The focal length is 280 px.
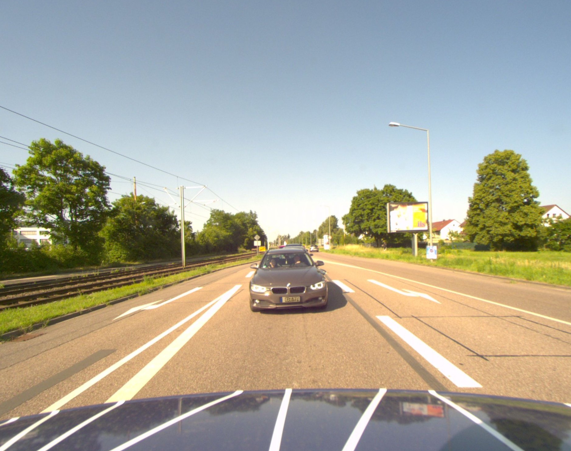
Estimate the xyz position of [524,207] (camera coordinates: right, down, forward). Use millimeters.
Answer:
(32272, -2289, 37422)

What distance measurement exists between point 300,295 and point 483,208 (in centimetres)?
4540

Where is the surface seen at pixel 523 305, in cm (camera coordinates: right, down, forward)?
(630, 213, 711)

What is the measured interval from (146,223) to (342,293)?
31554 millimetres

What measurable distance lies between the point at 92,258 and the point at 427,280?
2980 centimetres

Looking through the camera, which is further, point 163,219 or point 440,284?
point 163,219

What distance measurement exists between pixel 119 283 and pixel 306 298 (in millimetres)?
13591

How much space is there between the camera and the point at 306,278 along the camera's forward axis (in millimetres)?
6360

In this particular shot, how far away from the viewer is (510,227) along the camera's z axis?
122ft

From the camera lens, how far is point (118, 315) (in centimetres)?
740

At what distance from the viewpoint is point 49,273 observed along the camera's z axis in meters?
22.1

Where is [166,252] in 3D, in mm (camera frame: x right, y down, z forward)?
(-17730, 4093, 41703)

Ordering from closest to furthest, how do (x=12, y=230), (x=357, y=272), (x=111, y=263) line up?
(x=357, y=272)
(x=12, y=230)
(x=111, y=263)

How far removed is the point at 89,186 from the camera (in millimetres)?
26051

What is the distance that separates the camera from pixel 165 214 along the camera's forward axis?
41039mm

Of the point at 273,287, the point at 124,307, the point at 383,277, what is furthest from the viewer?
the point at 383,277

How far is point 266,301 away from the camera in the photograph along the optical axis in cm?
573

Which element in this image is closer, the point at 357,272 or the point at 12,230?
the point at 357,272

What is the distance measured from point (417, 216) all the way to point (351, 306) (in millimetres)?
22016

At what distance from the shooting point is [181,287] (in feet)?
40.8

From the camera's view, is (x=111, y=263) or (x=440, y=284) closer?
(x=440, y=284)

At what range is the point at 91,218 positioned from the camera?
94.3ft

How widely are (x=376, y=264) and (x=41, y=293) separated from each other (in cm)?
2045
